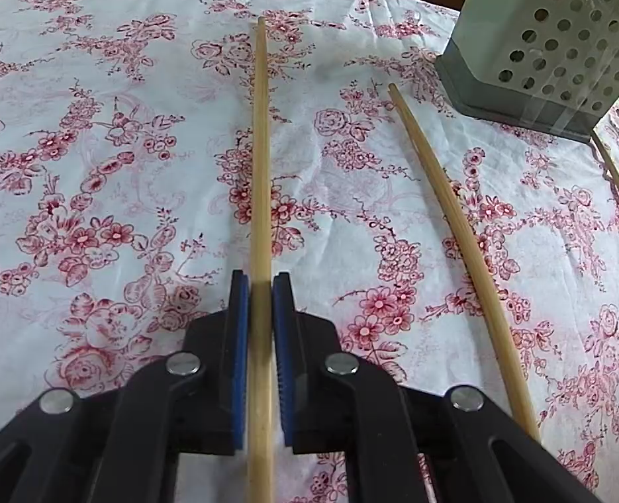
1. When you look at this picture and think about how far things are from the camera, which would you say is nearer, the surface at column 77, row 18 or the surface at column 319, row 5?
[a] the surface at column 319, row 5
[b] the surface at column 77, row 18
[b] the surface at column 77, row 18
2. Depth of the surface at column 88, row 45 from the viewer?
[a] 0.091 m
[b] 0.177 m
[b] 0.177 m
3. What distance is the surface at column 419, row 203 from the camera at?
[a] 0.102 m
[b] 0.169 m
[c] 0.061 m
[b] 0.169 m
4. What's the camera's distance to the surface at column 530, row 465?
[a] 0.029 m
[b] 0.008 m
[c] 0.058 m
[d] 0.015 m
[c] 0.058 m
